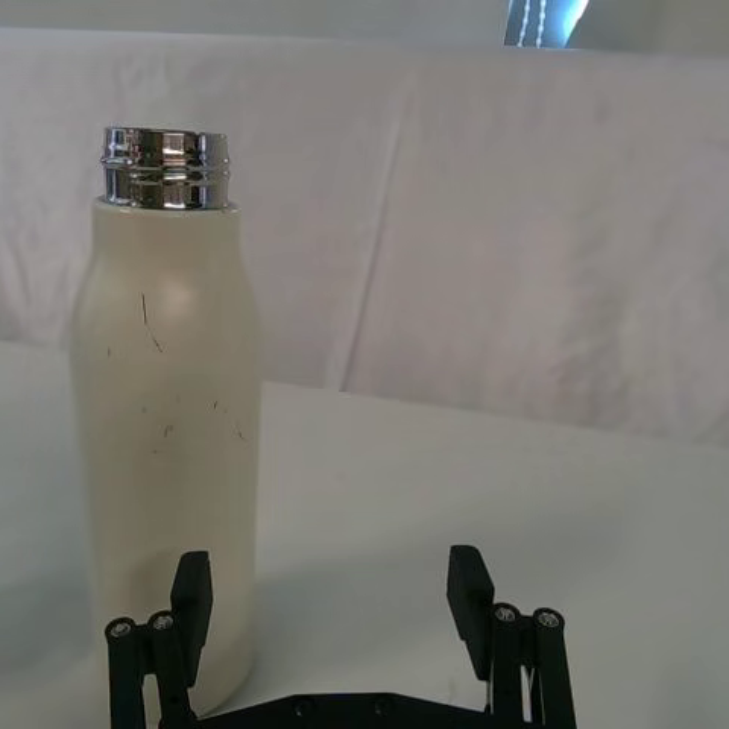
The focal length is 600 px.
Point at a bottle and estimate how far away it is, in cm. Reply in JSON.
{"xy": [166, 319], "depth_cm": 18.3}
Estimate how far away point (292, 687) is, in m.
0.261
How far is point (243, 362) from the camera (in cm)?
19.9
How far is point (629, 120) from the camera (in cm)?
49.0
